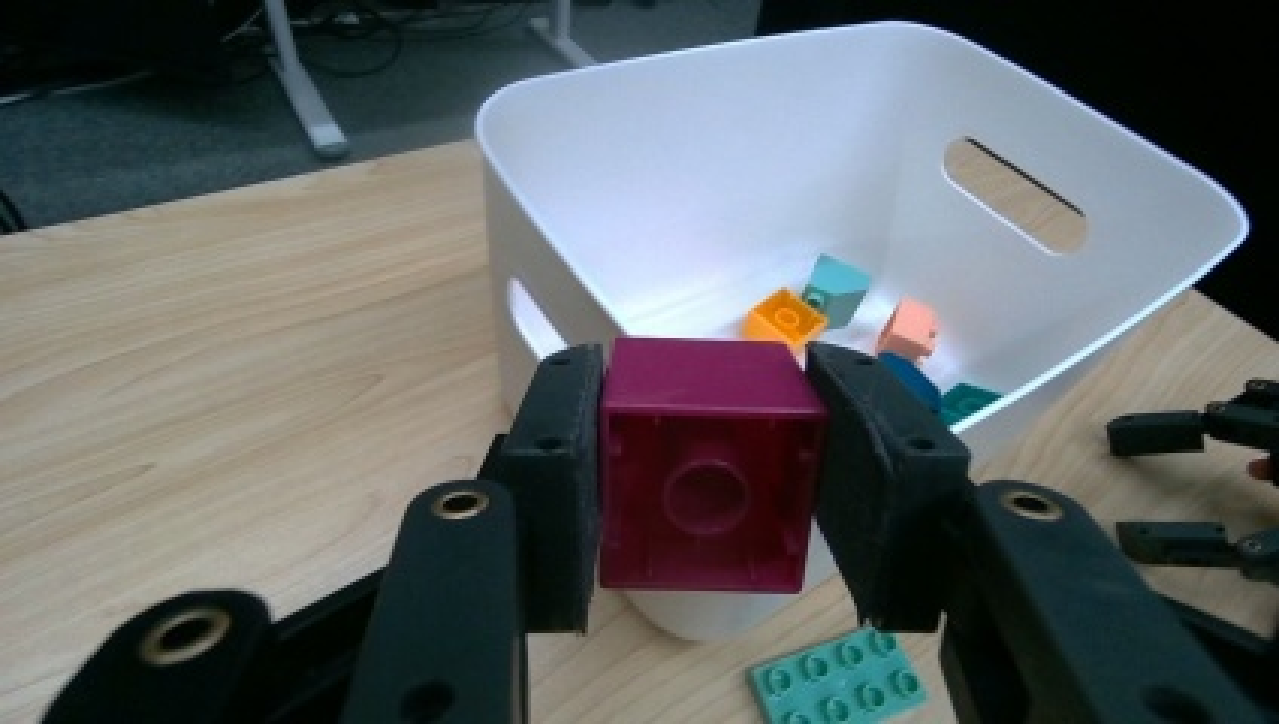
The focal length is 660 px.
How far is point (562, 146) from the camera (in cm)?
25.6
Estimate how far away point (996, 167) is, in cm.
54.7
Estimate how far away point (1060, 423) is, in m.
0.368
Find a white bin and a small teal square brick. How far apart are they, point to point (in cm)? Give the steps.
White bin: at (695, 167), depth ≈ 31.0 cm
Small teal square brick: at (837, 285), depth ≈ 35.9 cm
Difference across the image ≈ 9.6 cm
Depth difference = 35.9 − 31.0 = 4.9 cm
Distance = √(difference across the image² + depth difference²) = √(9.6² + 4.9²) = 10.8 cm
